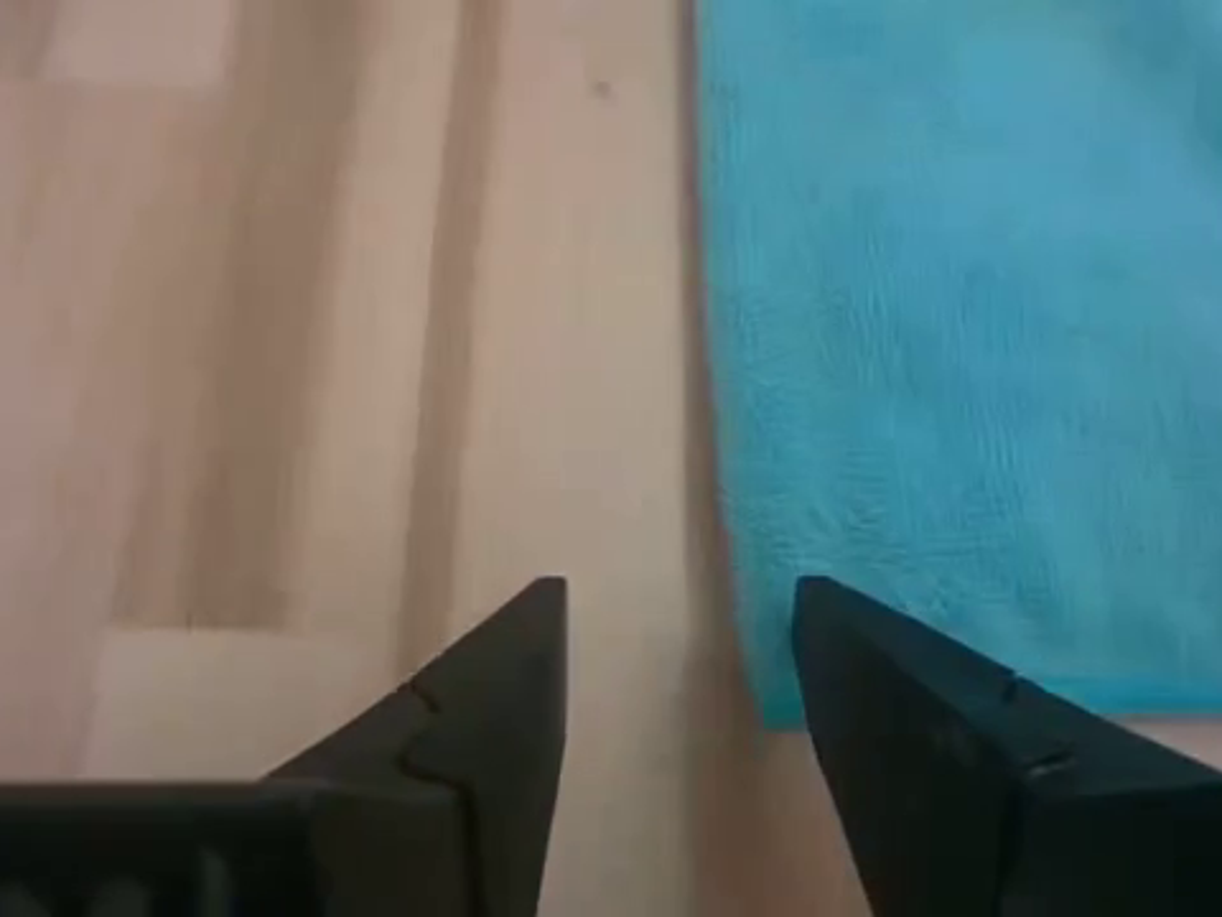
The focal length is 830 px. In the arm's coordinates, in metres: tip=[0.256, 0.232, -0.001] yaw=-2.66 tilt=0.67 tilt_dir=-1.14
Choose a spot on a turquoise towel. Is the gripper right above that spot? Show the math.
Turquoise towel: pixel (1062, 199)
Going straight down, the gripper lands at: (669, 618)
Gap right in the image ≈ 0.076 m
Gap up in the image ≈ 0.078 m
Image right, in the arm's axes = (cos(yaw), sin(yaw)) = (cos(-2.66), sin(-2.66)) = (-0.886, -0.463)
Image up, in the arm's axes = (-sin(yaw), cos(yaw)) = (0.463, -0.886)
Move = gap right · image right + gap up · image up = 0.076 · (-0.886, -0.463) + 0.078 · (0.463, -0.886) = (-0.031, -0.104) m
Target = tip + move = (0.256, 0.232) + (-0.031, -0.104) = (0.225, 0.128) m
Length of the move = √((-0.031)² + (-0.104)²) = 0.109 m
Lined up (within 0.02 m)? 0.109 ≥ 0.02, so no
